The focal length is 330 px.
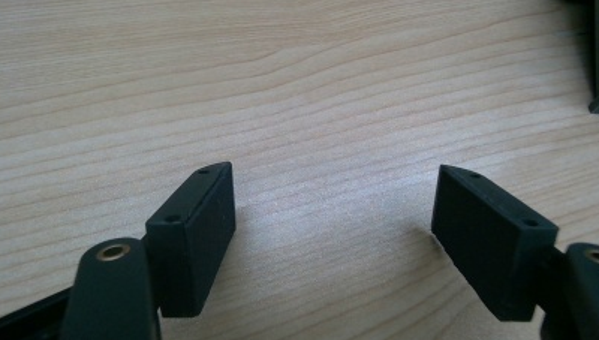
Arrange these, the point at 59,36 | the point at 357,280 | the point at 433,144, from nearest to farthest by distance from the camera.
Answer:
the point at 357,280
the point at 433,144
the point at 59,36

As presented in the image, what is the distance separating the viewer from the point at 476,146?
0.419 feet

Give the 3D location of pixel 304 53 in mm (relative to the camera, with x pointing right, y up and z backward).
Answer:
(2, 54, -150)

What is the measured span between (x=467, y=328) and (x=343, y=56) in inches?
4.64

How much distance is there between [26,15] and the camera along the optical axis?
0.507ft

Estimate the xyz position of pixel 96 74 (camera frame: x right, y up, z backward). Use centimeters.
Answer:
(-8.7, 4.1, -13.9)

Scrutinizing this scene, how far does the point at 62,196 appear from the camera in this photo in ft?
0.368

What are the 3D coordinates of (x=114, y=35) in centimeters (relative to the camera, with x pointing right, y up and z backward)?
(-8.6, 6.3, -15.1)

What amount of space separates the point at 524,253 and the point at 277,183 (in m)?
0.077

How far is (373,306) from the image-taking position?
9.8 cm

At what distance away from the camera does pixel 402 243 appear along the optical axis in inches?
4.25

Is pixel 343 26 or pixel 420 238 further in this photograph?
pixel 343 26

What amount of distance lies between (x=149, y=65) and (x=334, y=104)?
8.3cm

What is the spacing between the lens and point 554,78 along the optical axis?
147 millimetres

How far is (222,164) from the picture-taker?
9.2cm

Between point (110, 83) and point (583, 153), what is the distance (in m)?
0.196

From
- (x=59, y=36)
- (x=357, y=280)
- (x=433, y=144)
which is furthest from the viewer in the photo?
(x=59, y=36)

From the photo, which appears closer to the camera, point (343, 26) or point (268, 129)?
point (268, 129)

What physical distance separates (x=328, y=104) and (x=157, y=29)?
0.297 feet

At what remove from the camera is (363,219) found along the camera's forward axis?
11.2 cm

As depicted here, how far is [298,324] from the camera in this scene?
9.5 cm

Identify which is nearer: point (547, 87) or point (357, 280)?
point (357, 280)

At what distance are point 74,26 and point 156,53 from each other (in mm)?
45
